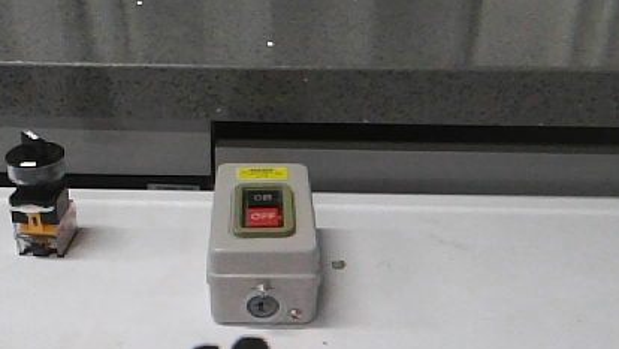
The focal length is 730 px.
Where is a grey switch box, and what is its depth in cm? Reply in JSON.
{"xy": [262, 250], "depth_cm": 37.2}
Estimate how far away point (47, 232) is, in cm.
44.7
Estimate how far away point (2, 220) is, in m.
0.495
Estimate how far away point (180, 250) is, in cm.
46.3
